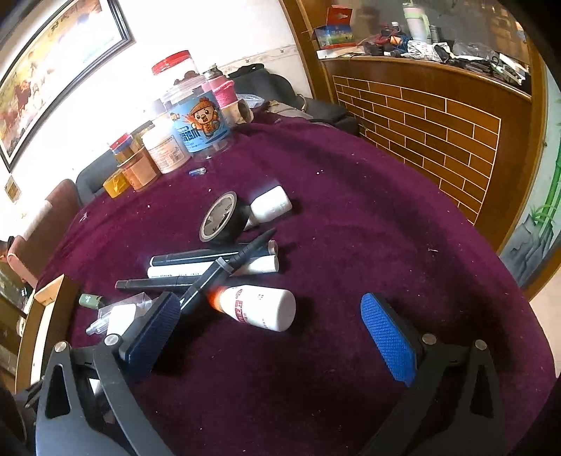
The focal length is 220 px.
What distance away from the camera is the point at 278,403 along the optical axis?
9.9 cm

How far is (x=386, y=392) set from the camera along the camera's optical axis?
0.083 meters

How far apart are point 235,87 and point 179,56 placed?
3.813 ft

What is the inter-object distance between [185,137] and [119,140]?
0.167 m

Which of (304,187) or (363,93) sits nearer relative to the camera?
(304,187)

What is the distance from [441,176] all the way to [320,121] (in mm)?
578

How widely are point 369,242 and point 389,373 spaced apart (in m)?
0.101

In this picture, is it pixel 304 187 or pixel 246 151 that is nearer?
pixel 304 187

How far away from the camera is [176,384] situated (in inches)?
4.75

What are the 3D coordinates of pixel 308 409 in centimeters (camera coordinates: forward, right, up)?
(9.2, 2.2, -10.4)

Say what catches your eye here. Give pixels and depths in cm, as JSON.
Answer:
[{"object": "glue bottle", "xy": [258, 307], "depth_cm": 12.4}, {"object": "maroon-clothed desk", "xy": [351, 228], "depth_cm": 17.5}, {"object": "brick-patterned counter", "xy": [438, 115], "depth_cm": 46.5}]

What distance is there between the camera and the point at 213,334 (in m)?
0.146

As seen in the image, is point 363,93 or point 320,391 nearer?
point 320,391

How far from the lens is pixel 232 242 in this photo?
192 mm

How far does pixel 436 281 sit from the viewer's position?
0.115 metres

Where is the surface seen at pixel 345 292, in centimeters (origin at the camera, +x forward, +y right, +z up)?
(13.9, 5.3, -4.3)

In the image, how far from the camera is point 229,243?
0.190 metres

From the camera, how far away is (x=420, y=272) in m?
0.125
